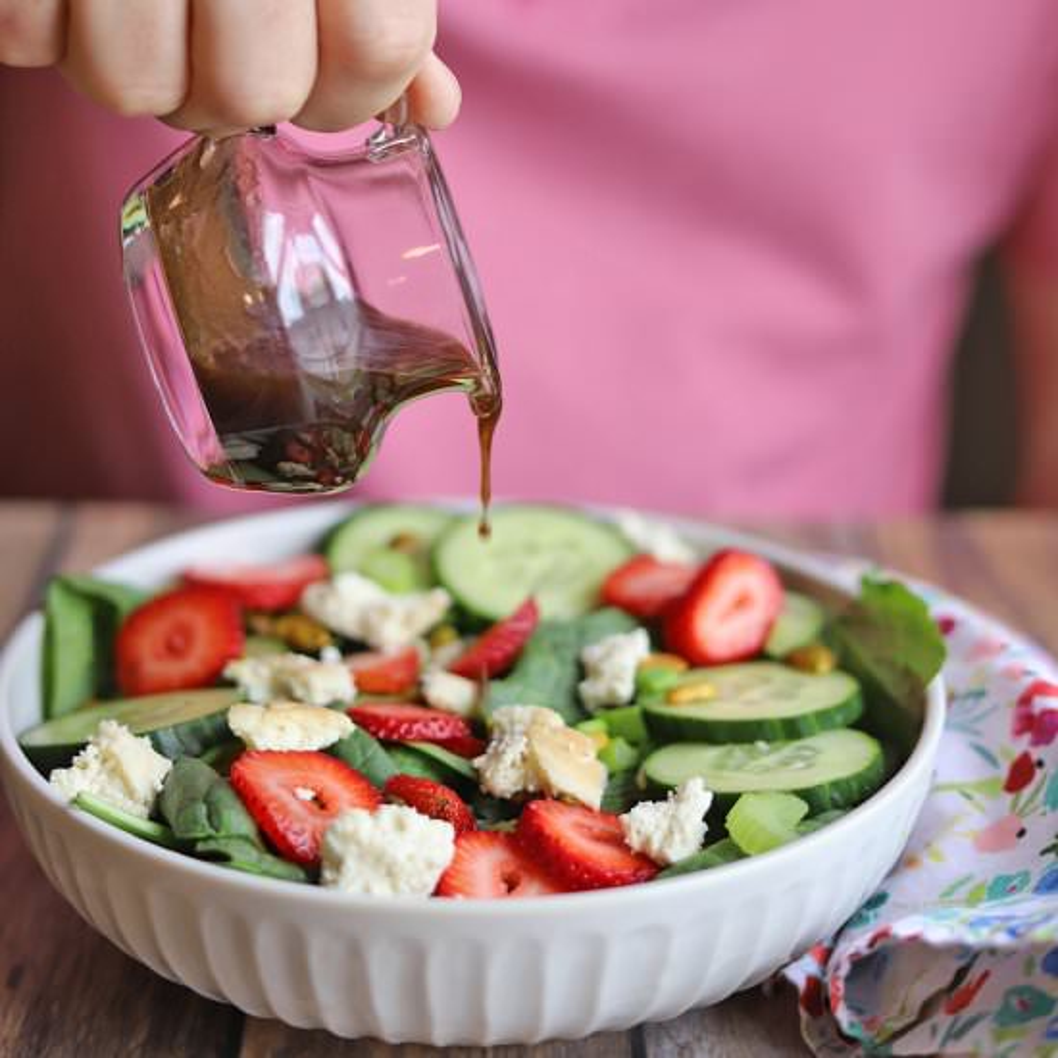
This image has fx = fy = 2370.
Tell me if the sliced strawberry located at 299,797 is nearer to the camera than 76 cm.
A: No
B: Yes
B

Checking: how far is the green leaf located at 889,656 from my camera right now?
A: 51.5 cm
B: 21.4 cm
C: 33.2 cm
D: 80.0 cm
A

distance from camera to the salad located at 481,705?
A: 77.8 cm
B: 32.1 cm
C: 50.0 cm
C

